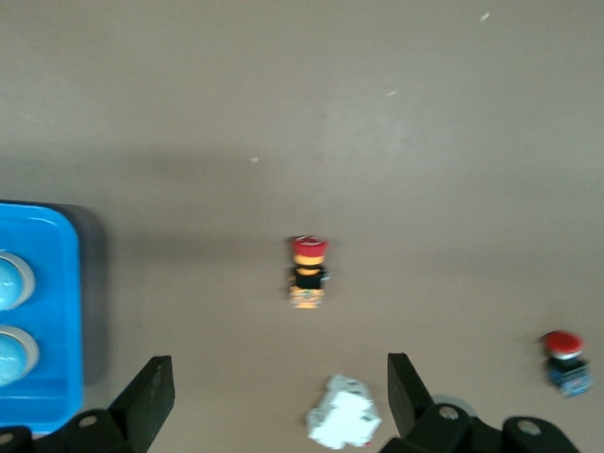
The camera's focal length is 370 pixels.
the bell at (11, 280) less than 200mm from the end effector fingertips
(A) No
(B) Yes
(A)
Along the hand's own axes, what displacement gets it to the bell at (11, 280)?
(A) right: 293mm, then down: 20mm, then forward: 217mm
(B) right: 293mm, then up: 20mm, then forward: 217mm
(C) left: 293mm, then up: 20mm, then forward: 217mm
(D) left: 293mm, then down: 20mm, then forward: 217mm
(D)
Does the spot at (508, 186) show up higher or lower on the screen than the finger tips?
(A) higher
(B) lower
(A)
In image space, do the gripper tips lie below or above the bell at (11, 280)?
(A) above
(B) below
(B)
